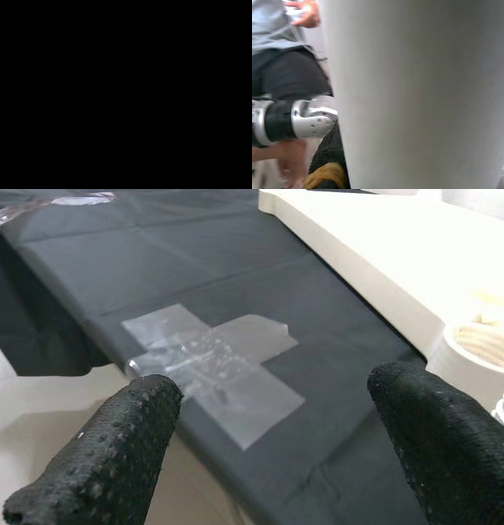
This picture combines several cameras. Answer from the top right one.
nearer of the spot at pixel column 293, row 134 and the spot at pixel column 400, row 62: spot at pixel column 400, row 62
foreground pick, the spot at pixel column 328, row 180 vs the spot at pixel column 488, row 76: spot at pixel column 488, row 76
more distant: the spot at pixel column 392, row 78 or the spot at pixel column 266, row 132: spot at pixel column 266, row 132
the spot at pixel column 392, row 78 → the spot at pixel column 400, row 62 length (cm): 0.4
